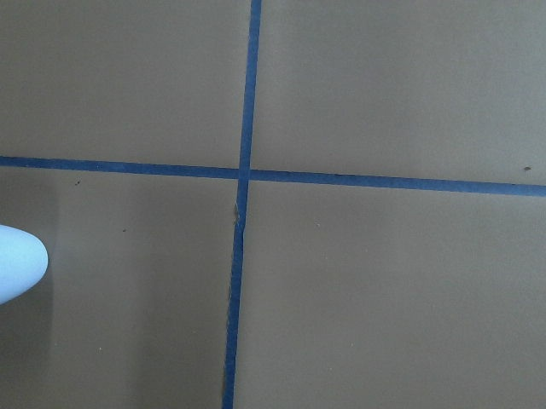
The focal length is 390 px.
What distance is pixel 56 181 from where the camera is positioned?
0.377m

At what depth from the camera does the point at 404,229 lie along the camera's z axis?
361 mm

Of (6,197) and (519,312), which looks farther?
(6,197)

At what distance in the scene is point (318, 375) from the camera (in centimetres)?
35.6

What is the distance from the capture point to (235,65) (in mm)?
377

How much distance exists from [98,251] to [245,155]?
0.165 m

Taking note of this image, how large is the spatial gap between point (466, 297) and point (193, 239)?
25.4cm

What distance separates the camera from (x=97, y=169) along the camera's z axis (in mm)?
376

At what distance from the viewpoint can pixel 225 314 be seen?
363 millimetres

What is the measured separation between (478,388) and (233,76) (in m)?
0.362

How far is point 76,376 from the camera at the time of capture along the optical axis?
14.37 inches

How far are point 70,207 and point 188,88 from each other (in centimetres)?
16.0

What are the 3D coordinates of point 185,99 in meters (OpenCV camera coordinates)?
(-0.085, -0.099, 0.377)

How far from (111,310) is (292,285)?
170mm

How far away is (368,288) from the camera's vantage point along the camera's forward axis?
0.359 meters

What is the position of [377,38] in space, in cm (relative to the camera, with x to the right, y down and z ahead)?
(9.8, -15.6, 37.3)

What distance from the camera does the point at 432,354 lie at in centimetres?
35.3

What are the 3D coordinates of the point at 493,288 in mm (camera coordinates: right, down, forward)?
(198, 77, 355)

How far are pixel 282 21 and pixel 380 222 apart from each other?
212 mm
